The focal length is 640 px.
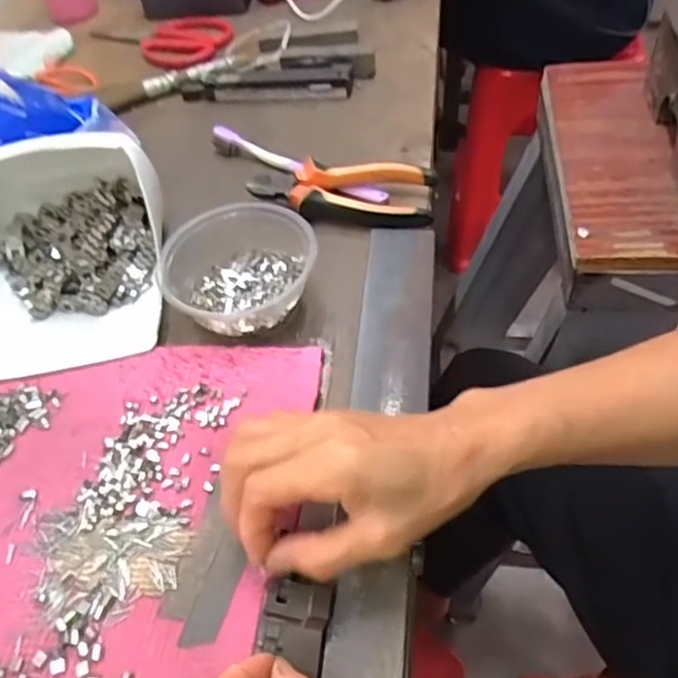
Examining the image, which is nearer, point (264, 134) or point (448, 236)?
point (264, 134)

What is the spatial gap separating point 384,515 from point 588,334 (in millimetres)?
371

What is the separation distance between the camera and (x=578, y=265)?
1.712 feet

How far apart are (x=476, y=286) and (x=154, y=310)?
554mm

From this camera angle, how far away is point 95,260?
48.1 centimetres

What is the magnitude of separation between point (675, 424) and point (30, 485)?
36.3 cm

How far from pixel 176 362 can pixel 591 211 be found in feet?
1.197

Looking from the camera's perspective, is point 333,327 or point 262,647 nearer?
point 262,647

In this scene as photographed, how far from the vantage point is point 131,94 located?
658mm

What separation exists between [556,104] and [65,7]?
1.981 ft

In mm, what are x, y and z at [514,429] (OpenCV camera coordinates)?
(86, 44, 312)

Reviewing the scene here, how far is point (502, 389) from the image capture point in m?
0.341

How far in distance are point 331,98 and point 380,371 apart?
1.081 feet

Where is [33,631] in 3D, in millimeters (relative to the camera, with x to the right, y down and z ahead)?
(-157, 151, 329)

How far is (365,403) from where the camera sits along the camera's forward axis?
0.403 metres

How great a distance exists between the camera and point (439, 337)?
1.090 m

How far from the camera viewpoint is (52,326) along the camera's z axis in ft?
1.533

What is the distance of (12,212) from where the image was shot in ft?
1.728

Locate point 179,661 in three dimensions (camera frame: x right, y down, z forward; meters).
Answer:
(-0.078, 0.159, 0.314)

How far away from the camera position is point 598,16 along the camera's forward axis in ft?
3.543

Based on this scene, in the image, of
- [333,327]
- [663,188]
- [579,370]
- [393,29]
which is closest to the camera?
[579,370]

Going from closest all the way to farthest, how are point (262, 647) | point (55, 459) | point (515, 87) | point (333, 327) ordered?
point (262, 647) < point (55, 459) < point (333, 327) < point (515, 87)

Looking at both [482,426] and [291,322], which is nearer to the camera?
[482,426]
